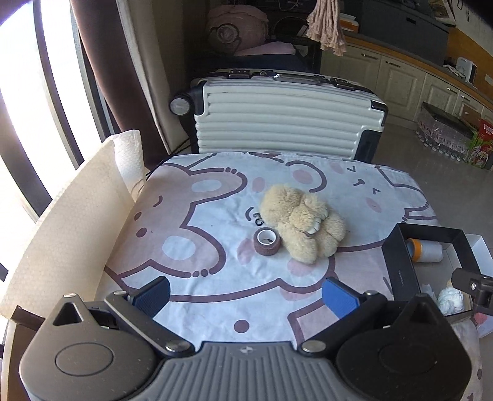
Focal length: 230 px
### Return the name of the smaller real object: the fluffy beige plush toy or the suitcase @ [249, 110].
the fluffy beige plush toy

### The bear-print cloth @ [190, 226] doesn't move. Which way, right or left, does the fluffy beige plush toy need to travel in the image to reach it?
left

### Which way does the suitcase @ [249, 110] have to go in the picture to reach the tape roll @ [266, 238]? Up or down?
down

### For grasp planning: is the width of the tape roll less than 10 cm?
yes

